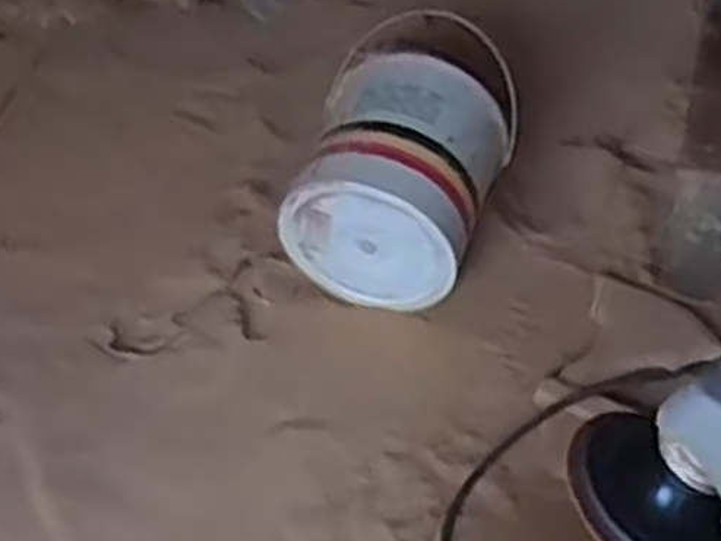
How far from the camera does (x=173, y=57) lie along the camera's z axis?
1.367 meters

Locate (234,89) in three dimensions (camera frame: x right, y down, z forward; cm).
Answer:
(-14.9, -21.3, 133.3)

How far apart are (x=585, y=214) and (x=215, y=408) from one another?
45.4 cm

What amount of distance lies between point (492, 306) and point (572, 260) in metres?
0.107

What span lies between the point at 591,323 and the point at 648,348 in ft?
0.212

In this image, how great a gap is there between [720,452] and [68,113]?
1.057 m

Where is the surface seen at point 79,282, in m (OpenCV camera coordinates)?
(-0.294, 0.015, 1.155)

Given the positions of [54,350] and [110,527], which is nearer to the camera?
[110,527]

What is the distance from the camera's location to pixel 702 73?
106.9cm

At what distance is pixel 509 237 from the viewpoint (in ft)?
3.798

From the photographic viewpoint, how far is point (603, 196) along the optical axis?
1.194 metres

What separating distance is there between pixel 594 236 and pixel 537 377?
20.9 centimetres

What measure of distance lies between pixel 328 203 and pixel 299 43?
0.473 m

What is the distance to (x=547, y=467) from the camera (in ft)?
3.138

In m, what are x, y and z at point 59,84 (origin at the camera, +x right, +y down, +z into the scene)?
(-0.365, -0.223, 1.363)

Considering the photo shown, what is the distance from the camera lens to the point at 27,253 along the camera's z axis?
3.901ft

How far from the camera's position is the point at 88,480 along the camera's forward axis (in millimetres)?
983

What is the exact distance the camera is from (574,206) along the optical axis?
118.7 cm

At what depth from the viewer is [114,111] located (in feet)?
4.355

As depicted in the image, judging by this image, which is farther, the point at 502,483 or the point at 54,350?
the point at 54,350
